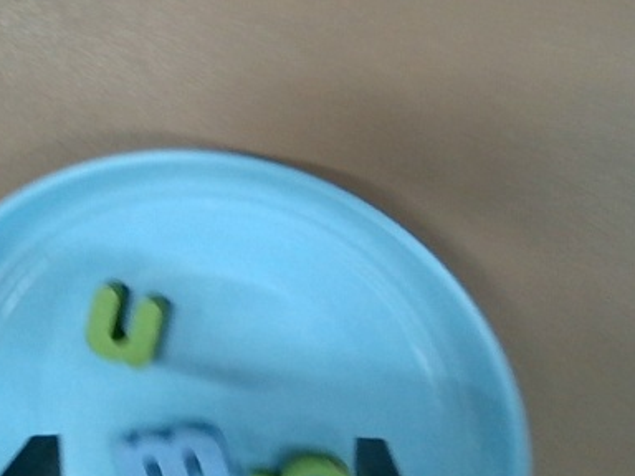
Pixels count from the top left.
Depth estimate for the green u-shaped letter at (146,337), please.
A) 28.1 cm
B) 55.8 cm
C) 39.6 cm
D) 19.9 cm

D) 19.9 cm

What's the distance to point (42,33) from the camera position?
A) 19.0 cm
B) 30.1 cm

A) 19.0 cm

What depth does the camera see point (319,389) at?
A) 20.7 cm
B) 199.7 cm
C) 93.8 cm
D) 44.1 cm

A) 20.7 cm

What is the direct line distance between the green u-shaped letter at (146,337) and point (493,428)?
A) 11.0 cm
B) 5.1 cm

A) 11.0 cm

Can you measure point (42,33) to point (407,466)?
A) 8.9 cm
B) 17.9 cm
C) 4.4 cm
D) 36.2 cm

B) 17.9 cm

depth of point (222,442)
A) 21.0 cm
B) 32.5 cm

A) 21.0 cm

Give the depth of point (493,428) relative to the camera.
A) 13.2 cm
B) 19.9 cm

B) 19.9 cm

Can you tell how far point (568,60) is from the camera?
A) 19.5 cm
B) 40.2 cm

A) 19.5 cm

